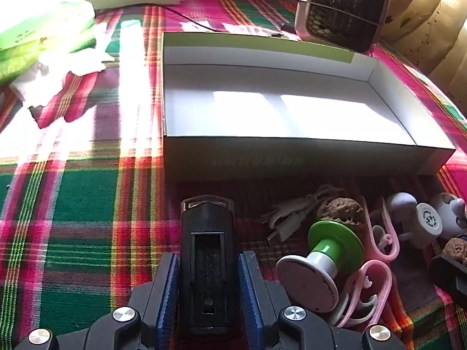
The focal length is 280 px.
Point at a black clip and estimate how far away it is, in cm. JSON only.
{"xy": [208, 266], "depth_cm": 10.9}
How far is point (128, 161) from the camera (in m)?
0.172
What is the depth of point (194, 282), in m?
0.104
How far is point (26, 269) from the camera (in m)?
0.122
